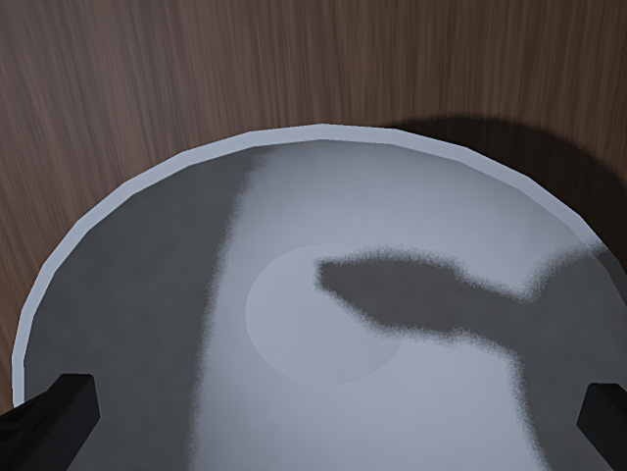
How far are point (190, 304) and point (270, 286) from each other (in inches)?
1.26

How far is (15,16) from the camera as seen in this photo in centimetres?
13.8

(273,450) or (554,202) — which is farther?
(273,450)

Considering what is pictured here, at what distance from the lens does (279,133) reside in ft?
0.270

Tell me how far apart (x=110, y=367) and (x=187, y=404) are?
0.129 ft

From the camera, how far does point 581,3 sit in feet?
0.431

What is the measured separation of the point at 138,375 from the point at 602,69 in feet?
0.640

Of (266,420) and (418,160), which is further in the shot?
(266,420)

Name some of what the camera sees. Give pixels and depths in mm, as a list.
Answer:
- bowl (329, 311): 169 mm

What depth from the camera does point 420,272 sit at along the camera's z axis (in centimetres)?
15.9

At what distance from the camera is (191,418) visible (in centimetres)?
16.4

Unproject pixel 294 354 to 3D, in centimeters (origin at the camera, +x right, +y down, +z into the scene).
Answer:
(-0.8, 5.2, 17.7)

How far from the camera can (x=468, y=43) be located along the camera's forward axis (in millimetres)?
136

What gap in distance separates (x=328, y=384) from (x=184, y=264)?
0.085 m

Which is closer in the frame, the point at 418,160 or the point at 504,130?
the point at 418,160

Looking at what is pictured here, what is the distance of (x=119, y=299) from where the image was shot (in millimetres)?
131

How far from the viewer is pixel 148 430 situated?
5.96 inches

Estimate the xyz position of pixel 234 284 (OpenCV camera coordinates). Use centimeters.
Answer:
(-3.2, 2.0, 16.4)
